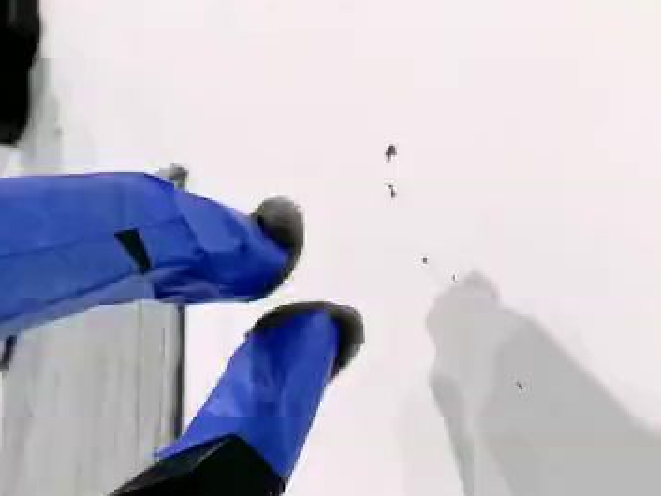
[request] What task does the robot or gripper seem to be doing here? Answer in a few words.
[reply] Possibly cleaning up small dark specks
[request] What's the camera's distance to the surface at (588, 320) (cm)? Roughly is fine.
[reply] Depth: 13 centimeters.
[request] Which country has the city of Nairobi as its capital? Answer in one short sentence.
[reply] Nairobi is the capital of Kenya.
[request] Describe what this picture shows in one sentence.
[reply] Two blue gripper fingers with dark grey tips hover over a white surface scattered with a few small dark specks, with a pale grey streaked object at the lower left and a grey shadow at the lower right.
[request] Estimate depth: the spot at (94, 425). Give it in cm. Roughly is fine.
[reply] It's roughly 37 centimeters from the lens.
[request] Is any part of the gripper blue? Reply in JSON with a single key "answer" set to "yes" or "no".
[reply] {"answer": "yes"}
